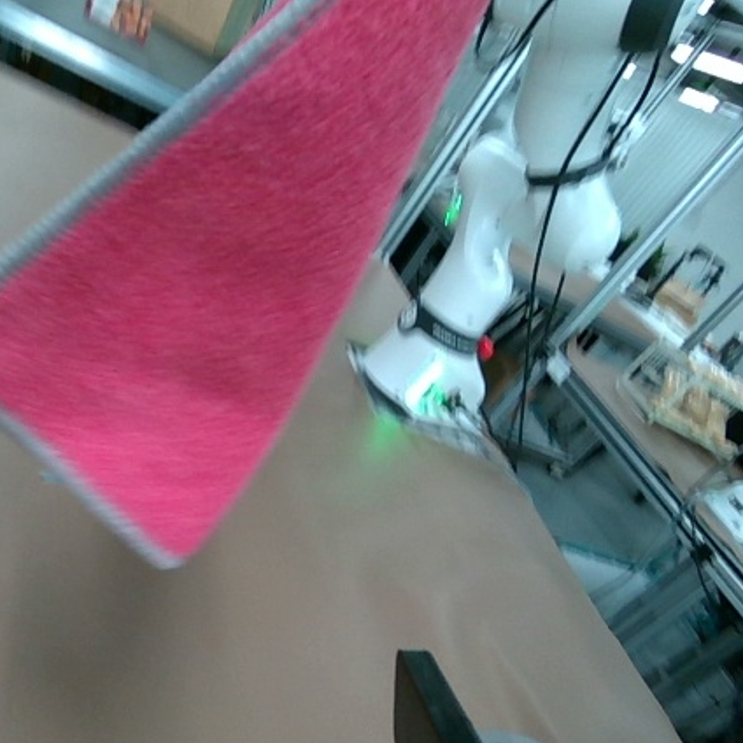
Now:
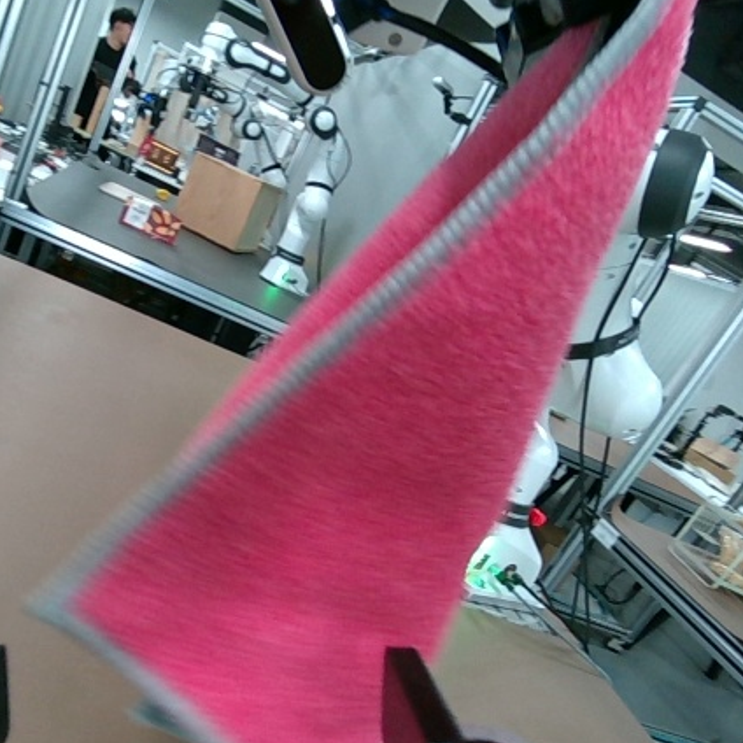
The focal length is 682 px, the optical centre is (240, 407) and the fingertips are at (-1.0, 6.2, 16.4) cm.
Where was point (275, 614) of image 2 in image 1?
[132, 376]
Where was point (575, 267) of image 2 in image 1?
[421, 55]
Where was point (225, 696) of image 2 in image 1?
[83, 445]
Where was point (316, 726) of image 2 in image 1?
[167, 477]
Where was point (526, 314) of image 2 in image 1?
[369, 101]
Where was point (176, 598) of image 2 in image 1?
[38, 354]
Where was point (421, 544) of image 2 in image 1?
[266, 322]
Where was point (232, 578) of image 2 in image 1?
[90, 339]
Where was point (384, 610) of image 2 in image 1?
[231, 381]
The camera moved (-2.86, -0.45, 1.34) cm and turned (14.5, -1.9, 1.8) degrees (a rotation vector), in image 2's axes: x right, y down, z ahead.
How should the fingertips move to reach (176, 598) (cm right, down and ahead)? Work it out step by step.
Match in image 1: (38, 354)
Lens distortion: small
Without the rotation = (38, 354) rotated by (-14.5, 1.9, -1.8) degrees = (61, 534)
Shift in x = 61 - 176 = -115 px
Pixels from centre = 61 - 240 = -179 px
Depth = (focal length * move right - pixels from centre * move ahead) / shift = (682 * (-2.86) - (-179) * 1.34) / (-115) = (-1950.52 - (-239.86)) / (-115) = -1710.66 / (-115) = 14.9 cm
Right of the camera = (x - centre x) * depth / focal length = (176 - 240) * 14.9 / 682 = -1.4 cm
Down from the camera = (y - centre y) * depth / focal length = (598 - 407) * 14.9 / 682 = 4.2 cm
Offset = (right, down, depth) - fingertips = (-1.4, 4.2, 14.9) - (-1.0, 6.2, 16.4) = (-0.4, -2.0, -1.5) cm
Is that point where the fingertips would close? no
